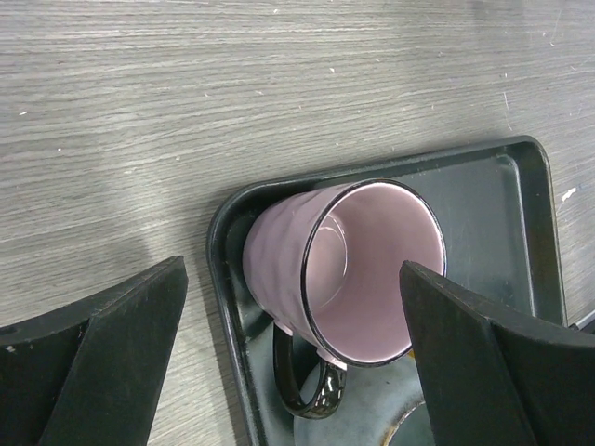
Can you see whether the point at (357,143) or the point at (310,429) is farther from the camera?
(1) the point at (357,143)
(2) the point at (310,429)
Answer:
1
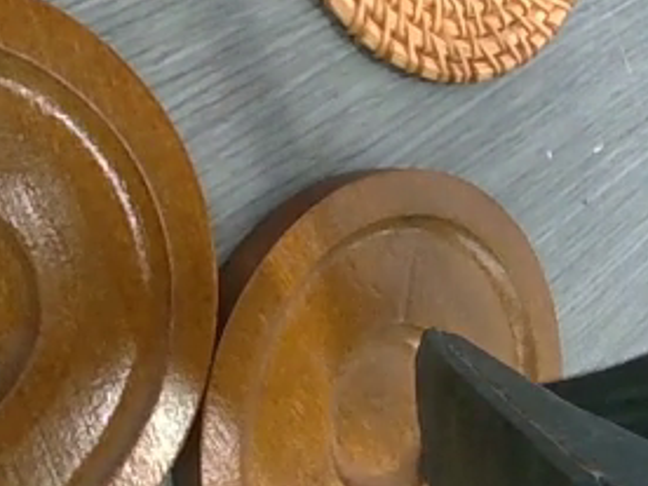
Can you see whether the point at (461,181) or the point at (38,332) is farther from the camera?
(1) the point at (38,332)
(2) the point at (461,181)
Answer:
2
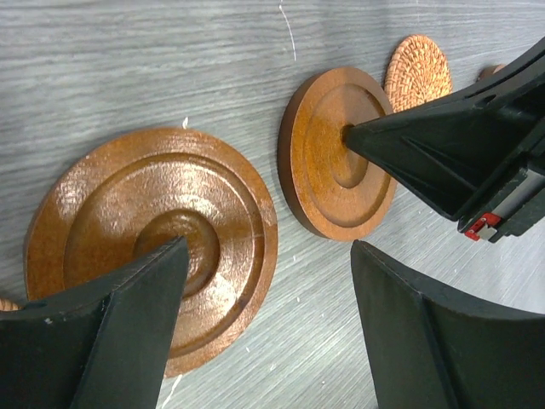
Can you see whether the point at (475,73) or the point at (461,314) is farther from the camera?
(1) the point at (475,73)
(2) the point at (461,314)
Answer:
1
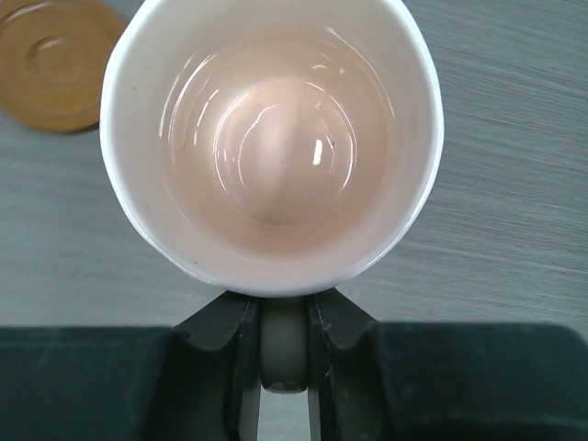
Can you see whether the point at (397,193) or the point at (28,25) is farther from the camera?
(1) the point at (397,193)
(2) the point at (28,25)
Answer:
2
